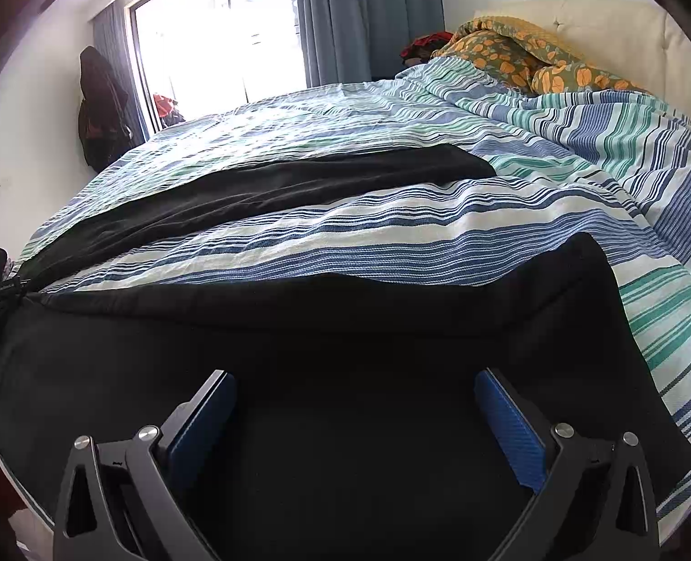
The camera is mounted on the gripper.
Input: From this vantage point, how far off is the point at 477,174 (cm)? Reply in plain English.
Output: Roughly 21.7 centimetres from the viewpoint.
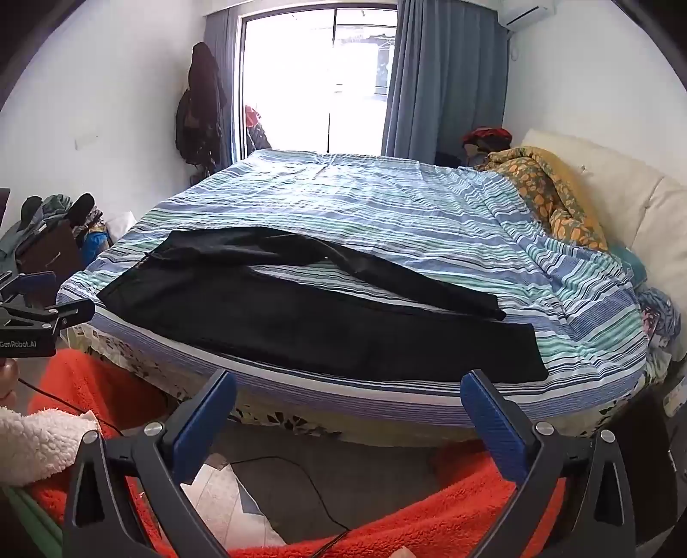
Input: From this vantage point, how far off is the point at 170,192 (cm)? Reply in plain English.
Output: Roughly 217.5 centimetres from the viewpoint.
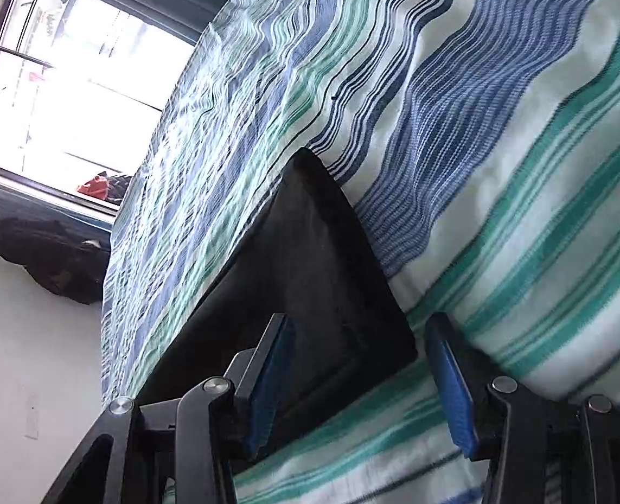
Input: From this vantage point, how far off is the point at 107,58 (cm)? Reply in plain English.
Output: Roughly 186.0 centimetres from the viewpoint.
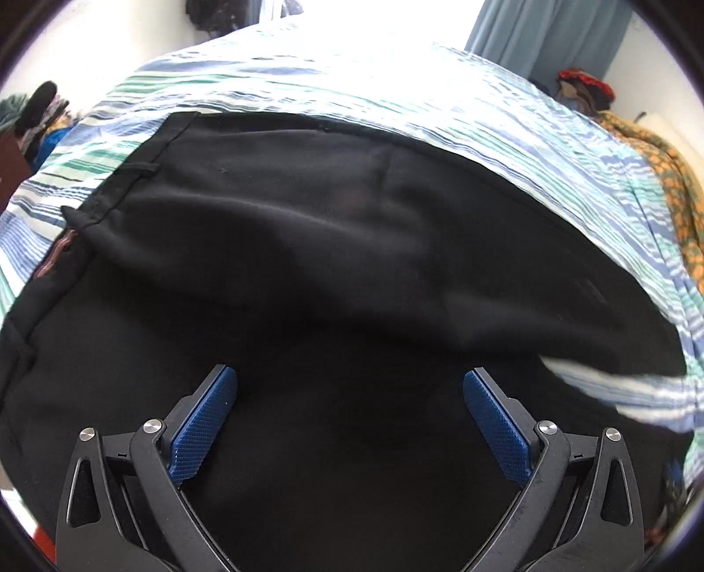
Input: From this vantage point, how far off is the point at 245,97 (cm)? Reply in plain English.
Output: Roughly 23.6 centimetres from the viewpoint.
